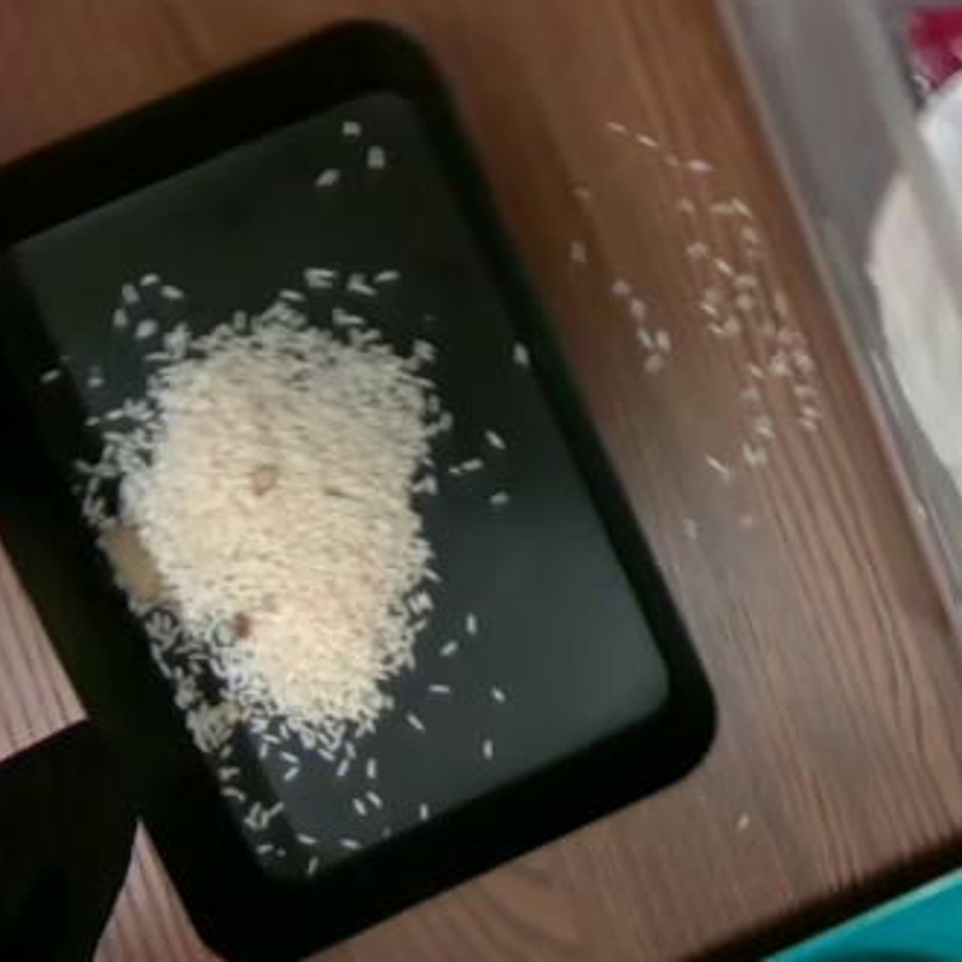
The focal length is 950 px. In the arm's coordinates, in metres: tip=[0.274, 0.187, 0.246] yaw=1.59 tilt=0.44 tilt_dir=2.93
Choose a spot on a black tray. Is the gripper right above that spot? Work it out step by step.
Black tray: pixel (176, 193)
Where the gripper would land: (513, 514)
Offset right in the picture ≈ -0.119 m
Offset up in the picture ≈ 0.112 m
Picture right, in the arm's axes = (cos(yaw), sin(yaw)) = (cos(1.59), sin(1.59)) = (-0.019, 1.000)
Picture up, in the arm's axes = (-sin(yaw), cos(yaw)) = (-1.000, -0.019)
Move = offset right × picture right + offset up × picture up = -0.119 × (-0.019, 1.000) + 0.112 × (-1.000, -0.019) = (-0.110, -0.121) m
New position = tip + move = (0.274, 0.187) + (-0.110, -0.121) = (0.164, 0.066) m
Length of the move = √((-0.110)² + (-0.121)²) = 0.164 m
Lined up (within 0.02 m)? 0.164 ≥ 0.02, so no
